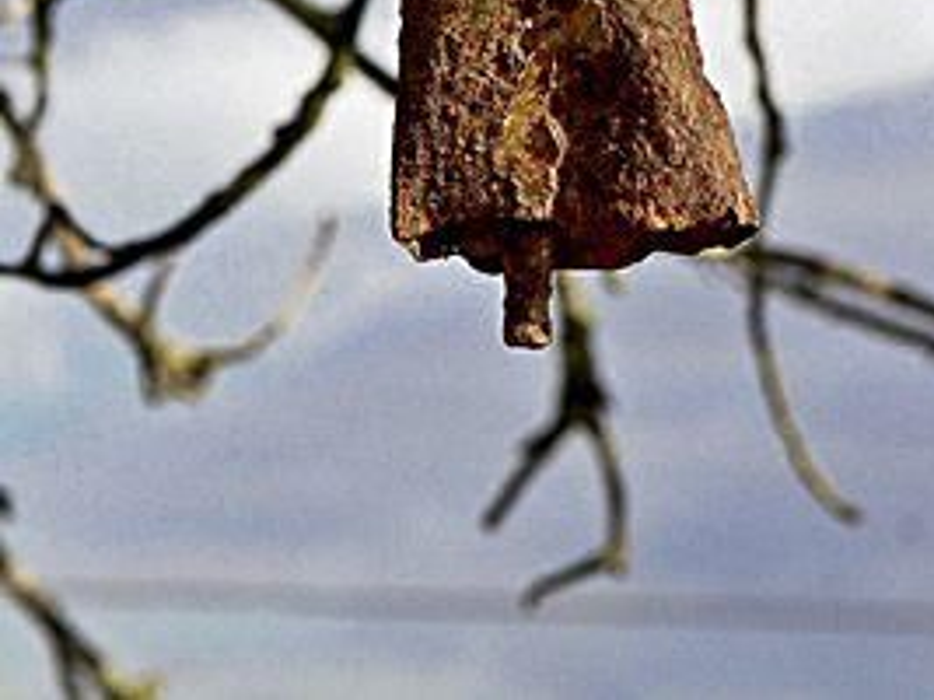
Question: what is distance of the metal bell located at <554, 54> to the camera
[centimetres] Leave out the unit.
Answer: 98.4

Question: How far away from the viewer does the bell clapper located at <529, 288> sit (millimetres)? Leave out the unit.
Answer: 977

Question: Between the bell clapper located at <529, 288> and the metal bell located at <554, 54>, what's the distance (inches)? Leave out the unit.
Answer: 1.9

